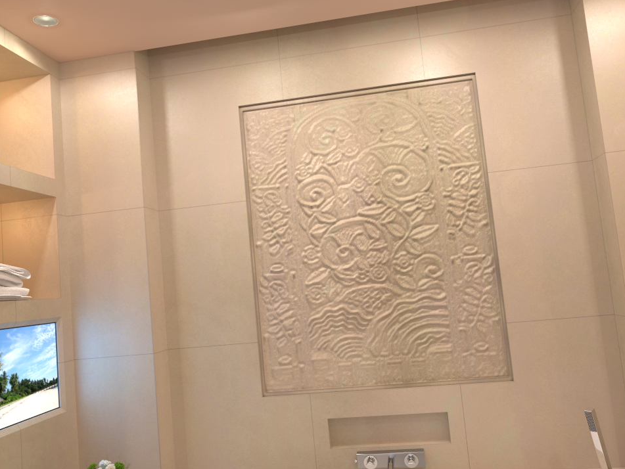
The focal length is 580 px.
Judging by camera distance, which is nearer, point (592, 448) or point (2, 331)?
point (2, 331)

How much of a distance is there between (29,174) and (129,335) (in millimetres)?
795

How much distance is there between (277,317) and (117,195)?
0.90 metres

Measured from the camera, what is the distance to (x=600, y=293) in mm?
2404

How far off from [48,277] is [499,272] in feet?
6.36

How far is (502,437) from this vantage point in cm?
242

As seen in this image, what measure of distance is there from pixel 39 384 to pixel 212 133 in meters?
1.30

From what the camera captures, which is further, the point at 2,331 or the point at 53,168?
the point at 53,168

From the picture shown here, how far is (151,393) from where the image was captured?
2.50 m

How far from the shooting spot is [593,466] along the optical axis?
2358mm

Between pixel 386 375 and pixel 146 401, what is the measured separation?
1037 millimetres

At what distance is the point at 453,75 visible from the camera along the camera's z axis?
2.57m

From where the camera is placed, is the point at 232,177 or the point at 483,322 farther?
the point at 232,177

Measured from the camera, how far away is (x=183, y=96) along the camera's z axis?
108 inches

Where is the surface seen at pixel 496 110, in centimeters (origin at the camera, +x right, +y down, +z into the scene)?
(79, -53, 252)

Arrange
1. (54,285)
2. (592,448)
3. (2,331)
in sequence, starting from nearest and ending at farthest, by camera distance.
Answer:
(2,331)
(592,448)
(54,285)

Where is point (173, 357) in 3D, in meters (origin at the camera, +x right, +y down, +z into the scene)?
(-0.63, 0.56, 2.65)

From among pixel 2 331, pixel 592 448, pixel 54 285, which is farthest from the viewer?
pixel 54 285

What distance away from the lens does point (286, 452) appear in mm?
2540

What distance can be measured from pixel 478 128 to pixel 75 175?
5.93 ft

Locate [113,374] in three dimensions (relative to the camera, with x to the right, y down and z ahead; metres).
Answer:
(-0.87, 0.61, 2.53)

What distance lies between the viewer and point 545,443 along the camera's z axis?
2.39m

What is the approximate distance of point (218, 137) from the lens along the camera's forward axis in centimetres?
270
